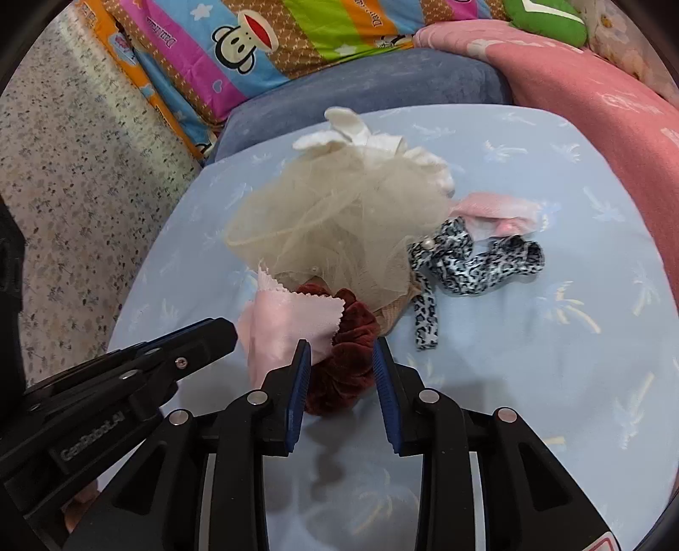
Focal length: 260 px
Tell me if the point at (188, 158) is nearer to the camera than 200 cm. Answer yes or no. -> Yes.
Tell me if the point at (450, 378) is nearer to the camera than 6 cm. Answer yes or no. -> No.
Tell me if the point at (256, 340) is nearer to the camera than 27 cm. Answer yes or no. -> Yes.
Tell me if the point at (354, 428) is nearer to the camera than 25 cm. Answer yes or no. -> Yes.
